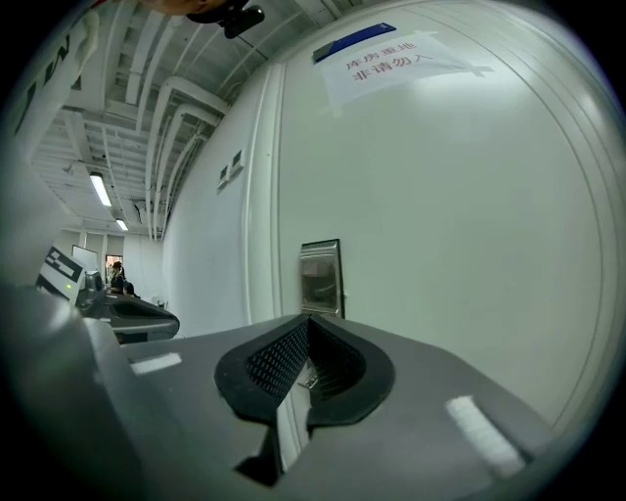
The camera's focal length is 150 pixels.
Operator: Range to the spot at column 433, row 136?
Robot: It's 5 inches away.
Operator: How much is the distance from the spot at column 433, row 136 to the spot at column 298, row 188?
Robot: The distance is about 9 inches.
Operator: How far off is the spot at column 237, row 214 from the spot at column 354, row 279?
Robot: It comes to 15 inches.
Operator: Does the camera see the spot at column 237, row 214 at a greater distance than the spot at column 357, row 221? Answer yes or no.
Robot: yes
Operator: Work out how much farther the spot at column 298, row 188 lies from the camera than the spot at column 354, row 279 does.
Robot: About 3 inches.
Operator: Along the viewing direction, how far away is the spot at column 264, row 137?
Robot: The depth is 14 inches.
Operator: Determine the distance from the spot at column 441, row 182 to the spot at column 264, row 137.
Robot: ~17 inches
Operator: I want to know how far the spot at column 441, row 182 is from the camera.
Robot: Estimated at 5 inches.
